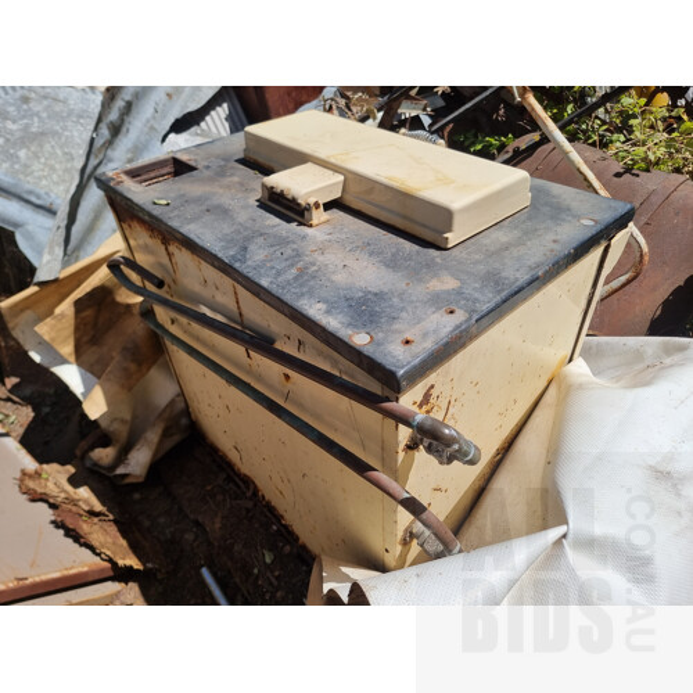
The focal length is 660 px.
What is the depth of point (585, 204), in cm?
107.1
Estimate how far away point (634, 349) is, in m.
1.30
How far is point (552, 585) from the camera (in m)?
0.97
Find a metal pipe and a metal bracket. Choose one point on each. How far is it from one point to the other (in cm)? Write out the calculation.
Metal pipe: pixel (313, 373), depth: about 89.8 cm
Metal bracket: pixel (302, 191), depth: about 101.7 cm
Offset in the image plane: about 27.7 cm
Depth offset = 101.7 - 89.8 = 11.9 cm
Straight-line distance = sqrt(offset in the image plane^2 + depth offset^2) = sqrt(27.7^2 + 11.9^2) = 30.1 cm
